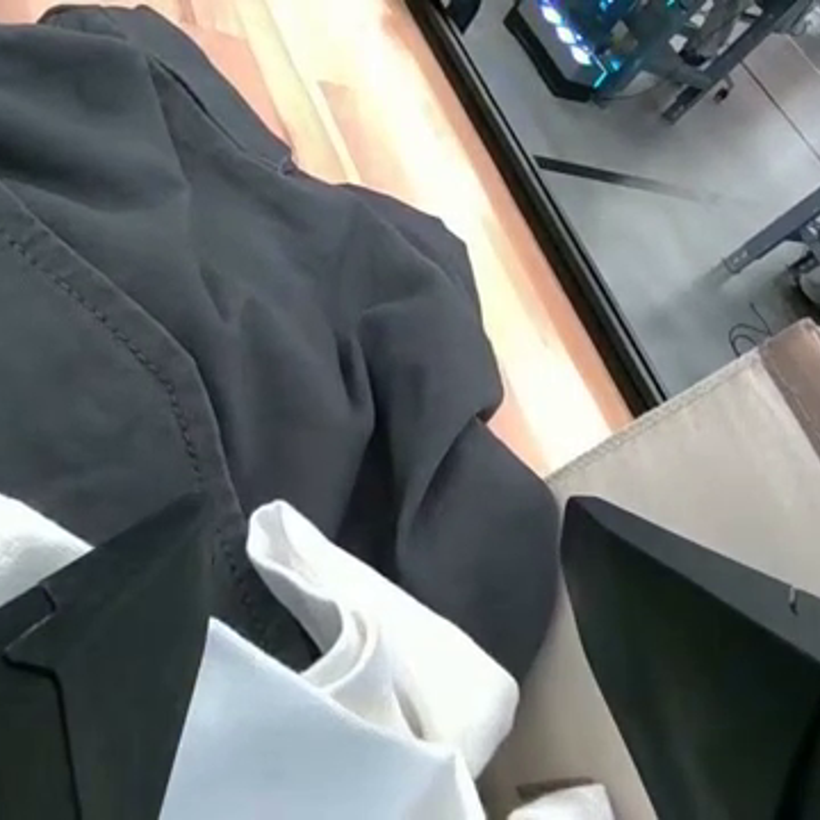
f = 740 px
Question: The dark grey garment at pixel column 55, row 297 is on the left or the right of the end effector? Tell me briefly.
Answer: left

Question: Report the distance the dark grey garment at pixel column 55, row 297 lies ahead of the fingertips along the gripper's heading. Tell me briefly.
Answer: The dark grey garment at pixel column 55, row 297: 0.053m.

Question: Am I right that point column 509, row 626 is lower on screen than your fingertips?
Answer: Yes.

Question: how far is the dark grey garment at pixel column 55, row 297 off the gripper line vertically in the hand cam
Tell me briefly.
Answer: Estimate: 0.024m up.

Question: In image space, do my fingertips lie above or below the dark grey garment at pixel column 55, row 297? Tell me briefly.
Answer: In the picture, the fingertips are below the dark grey garment at pixel column 55, row 297.

